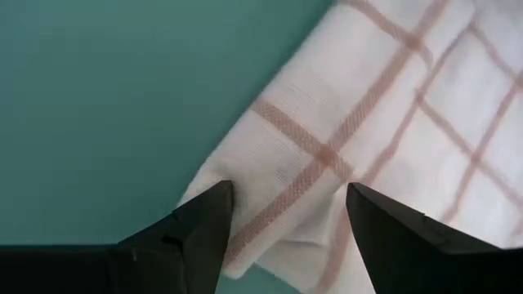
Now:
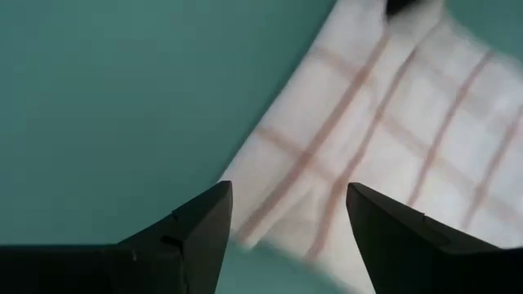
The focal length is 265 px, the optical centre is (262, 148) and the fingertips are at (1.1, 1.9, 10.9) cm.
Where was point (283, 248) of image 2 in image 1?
[285, 274]
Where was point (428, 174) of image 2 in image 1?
[472, 181]
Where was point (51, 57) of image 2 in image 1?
out of view
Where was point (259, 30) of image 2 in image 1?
out of view
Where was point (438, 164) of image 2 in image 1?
[485, 169]
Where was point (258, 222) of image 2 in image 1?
[256, 239]
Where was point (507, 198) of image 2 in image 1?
out of view
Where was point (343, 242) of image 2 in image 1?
[355, 273]
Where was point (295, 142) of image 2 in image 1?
[310, 128]
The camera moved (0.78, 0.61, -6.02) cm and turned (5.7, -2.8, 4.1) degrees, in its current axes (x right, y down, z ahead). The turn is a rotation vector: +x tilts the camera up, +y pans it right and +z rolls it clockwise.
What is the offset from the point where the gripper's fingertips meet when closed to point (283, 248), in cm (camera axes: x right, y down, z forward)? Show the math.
Same point in image 1: (285, 274)
Lens distortion: small
With the camera's turn undone = (285, 274) rotated by (-5.7, 2.8, -4.1) degrees = (310, 306)
Parallax in y = 306 - 248 = 58 px
Pixels from centre = 306 - 148 = 158 px
Depth = (focal length · move down - pixels from centre · move ahead) / parallax = (265 · 0.61 - 158 · (-6.02)) / 58 = (161.65 - (-951.16)) / 58 = 1112.81 / 58 = 19.2 cm
Right of the camera = (x - centre x) · depth / focal length = (283 - 262) · 19.2 / 265 = 1.5 cm
Down from the camera = (y - centre y) · depth / focal length = (248 - 148) · 19.2 / 265 = 7.2 cm
From the fingertips = (right, down, depth) - fingertips = (1.5, 7.2, 19.2) - (1.1, 1.9, 10.9) = (0.4, 5.3, 8.3) cm
Between the fingers? no
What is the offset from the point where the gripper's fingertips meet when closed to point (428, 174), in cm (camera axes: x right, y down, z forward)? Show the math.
Same point in image 1: (472, 181)
Lens distortion: small
With the camera's turn undone = (472, 181) rotated by (-5.7, 2.8, -4.1) degrees = (500, 194)
Parallax in x = 500 - 428 = 72 px
Pixels from centre = 500 - 262 = 238 px
Depth = (focal length · move right - pixels from centre · move ahead) / parallax = (265 · 0.78 - 238 · (-6.02)) / 72 = (206.7 - (-1432.76)) / 72 = 1639.46 / 72 = 22.8 cm
Right of the camera ≈ 14.5 cm
Down from the camera ≈ 2.3 cm
From the fingertips = (right, down, depth) - fingertips = (14.5, 2.3, 22.8) - (1.1, 1.9, 10.9) = (13.4, 0.4, 11.9) cm
Between the fingers? no
